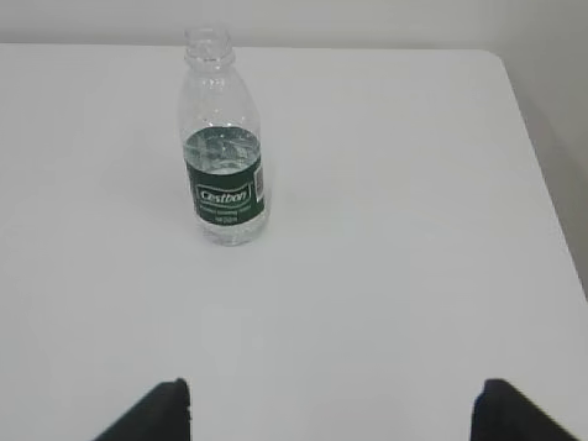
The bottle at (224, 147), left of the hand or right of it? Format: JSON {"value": "left"}
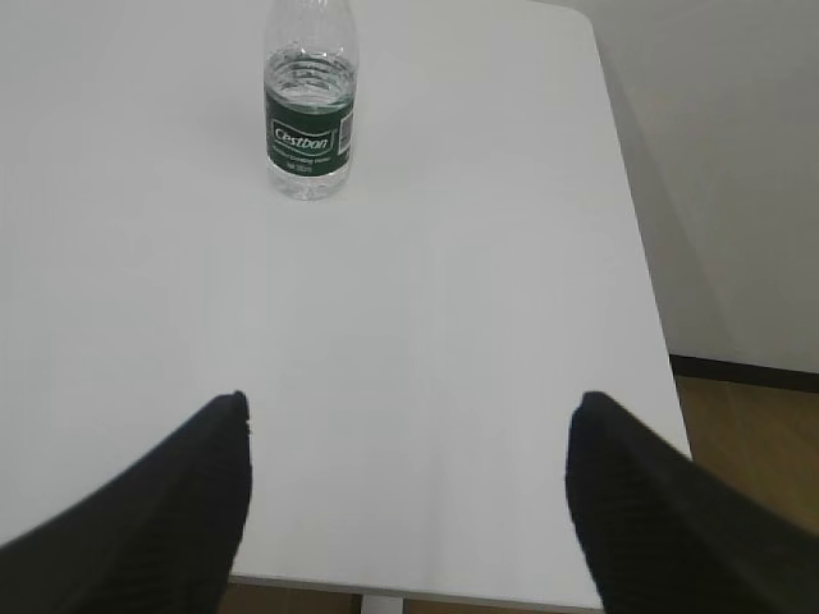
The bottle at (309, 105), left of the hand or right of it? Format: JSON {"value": "left"}
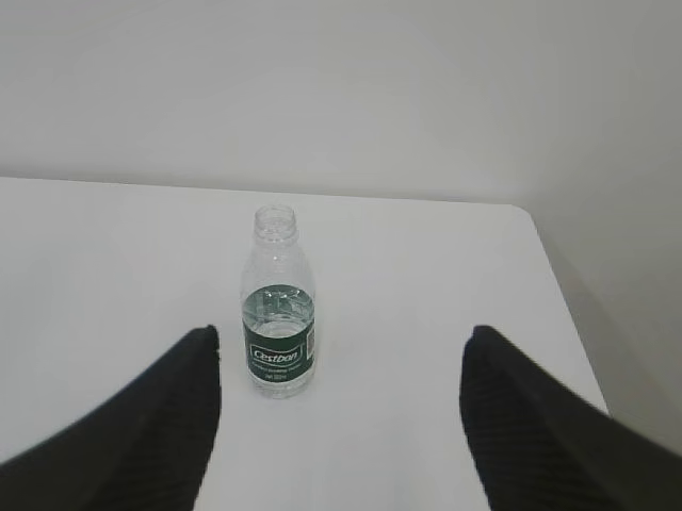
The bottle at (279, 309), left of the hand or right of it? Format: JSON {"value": "left"}
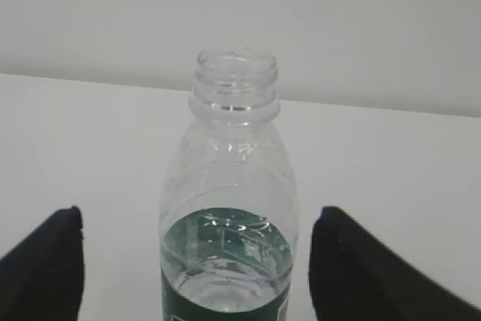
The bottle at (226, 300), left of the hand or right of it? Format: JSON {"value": "right"}
